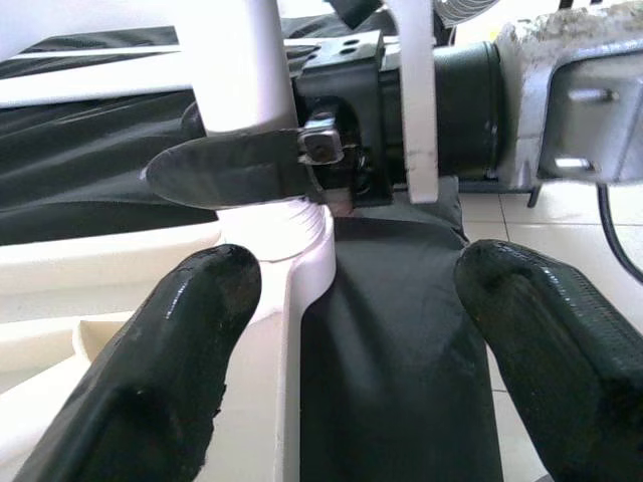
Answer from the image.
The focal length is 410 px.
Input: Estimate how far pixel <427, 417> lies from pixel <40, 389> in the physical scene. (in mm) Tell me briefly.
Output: roughly 168 millimeters
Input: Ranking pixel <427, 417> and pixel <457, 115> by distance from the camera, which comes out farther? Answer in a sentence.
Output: Pixel <427, 417> is further.
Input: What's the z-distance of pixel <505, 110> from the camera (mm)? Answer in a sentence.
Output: It's 125 millimeters away.
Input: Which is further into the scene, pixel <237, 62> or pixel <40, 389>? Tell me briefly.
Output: Probably pixel <40, 389>.
